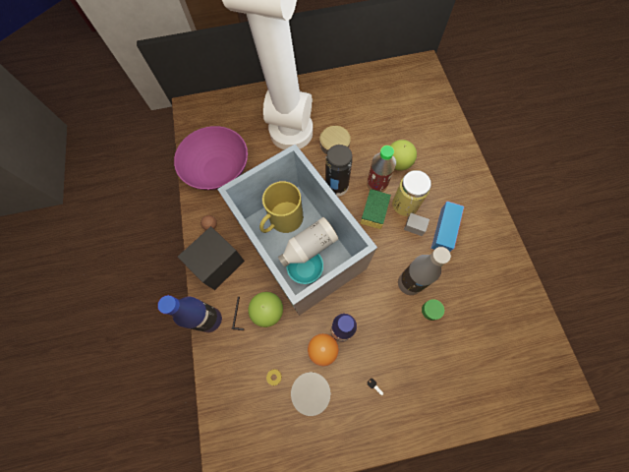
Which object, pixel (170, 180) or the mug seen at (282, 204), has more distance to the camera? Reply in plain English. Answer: Comparing pixel (170, 180) with the mug seen at (282, 204), the object at greater depth is pixel (170, 180).
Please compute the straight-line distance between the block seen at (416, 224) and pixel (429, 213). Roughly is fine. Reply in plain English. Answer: Between the block seen at (416, 224) and pixel (429, 213), the distance is 0.07 metres.
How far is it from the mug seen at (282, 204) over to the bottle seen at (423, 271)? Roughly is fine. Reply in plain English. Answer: The estimated distance from the bottle seen at (423, 271) to the mug seen at (282, 204) is 0.41 metres.
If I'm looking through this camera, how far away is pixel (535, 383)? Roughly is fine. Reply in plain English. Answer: The distance between the lens and pixel (535, 383) is 0.73 metres.
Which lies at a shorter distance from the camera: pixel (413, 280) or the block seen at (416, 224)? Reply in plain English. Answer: Out of pixel (413, 280) and the block seen at (416, 224), closest to the camera is pixel (413, 280).
